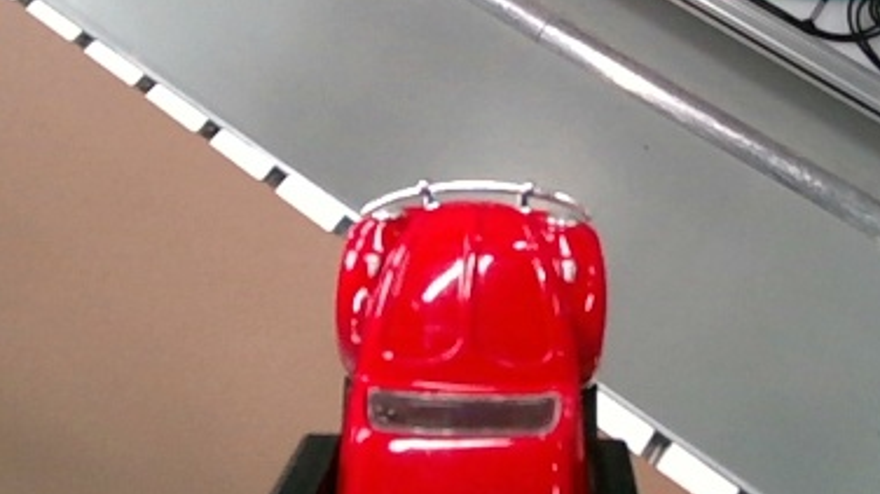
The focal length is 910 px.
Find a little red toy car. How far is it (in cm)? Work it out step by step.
Location: (471, 279)
Endpoints: (340, 446), (586, 460)
Size in pixels = √((586 − 340)² + (460 − 446)²) = 246 px
True size ≈ 3.7 cm
Depth = focal length × true size / size in pixels = 910 × 3.7 / 246 = 13.7 cm
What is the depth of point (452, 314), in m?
0.14
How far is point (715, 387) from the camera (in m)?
1.10
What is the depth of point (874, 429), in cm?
108.6
